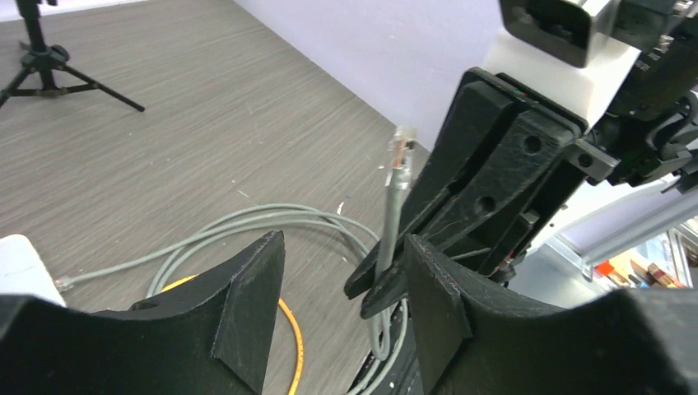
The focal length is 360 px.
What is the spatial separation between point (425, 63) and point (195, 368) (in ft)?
2.349

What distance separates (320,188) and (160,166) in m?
0.230

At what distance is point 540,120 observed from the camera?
5.82 inches

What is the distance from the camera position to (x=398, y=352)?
17.61 inches

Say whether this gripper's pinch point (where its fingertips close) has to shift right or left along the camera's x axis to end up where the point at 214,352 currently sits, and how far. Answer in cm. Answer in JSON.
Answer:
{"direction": "left", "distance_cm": 2.5}

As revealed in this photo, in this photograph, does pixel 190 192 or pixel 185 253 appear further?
pixel 190 192

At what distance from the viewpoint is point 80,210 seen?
1.321 feet

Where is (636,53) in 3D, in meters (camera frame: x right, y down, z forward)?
(0.116, -0.059, 0.142)

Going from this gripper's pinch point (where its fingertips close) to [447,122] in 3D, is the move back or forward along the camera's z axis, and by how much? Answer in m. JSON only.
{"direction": "forward", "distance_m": 0.022}

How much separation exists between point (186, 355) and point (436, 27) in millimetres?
707

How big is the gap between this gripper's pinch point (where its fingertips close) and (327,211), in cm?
39.7

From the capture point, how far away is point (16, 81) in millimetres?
416

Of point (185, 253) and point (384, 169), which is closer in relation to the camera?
point (185, 253)

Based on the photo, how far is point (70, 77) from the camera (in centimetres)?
50.4

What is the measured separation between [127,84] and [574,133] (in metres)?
0.601

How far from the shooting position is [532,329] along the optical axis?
0.152 feet

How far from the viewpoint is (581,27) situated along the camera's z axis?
5.01 inches

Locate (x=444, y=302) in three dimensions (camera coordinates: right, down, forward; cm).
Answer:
(2.3, 2.5, 8.5)

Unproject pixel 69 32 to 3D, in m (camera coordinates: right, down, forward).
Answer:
(-0.439, -0.263, 0.553)

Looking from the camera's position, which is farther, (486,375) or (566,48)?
(566,48)

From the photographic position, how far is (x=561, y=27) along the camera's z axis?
5.30 inches

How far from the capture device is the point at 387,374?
1.409ft

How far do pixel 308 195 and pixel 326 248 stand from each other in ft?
0.306

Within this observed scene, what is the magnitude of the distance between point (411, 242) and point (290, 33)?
796mm

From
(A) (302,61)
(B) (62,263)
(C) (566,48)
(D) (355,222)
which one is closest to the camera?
(C) (566,48)

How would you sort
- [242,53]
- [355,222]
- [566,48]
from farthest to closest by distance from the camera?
[242,53], [355,222], [566,48]

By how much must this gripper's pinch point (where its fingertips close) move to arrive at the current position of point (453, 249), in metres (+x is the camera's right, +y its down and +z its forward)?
(0.057, 0.008, 0.037)
